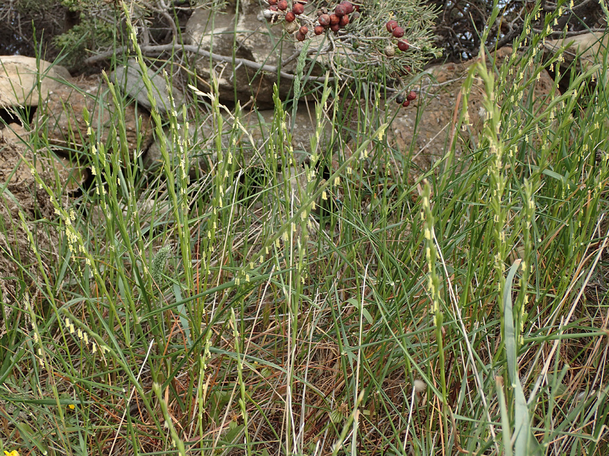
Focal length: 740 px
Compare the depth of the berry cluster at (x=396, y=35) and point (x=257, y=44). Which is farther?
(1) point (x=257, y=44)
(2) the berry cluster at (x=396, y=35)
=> (1)
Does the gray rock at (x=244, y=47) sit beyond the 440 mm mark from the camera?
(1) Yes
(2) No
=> (1)
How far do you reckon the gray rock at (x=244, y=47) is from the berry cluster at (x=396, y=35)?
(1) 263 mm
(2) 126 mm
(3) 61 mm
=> (1)
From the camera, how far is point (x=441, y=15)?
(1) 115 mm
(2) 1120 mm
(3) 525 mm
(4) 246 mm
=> (2)
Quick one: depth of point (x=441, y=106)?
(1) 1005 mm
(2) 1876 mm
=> (1)
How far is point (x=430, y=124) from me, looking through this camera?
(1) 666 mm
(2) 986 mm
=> (2)
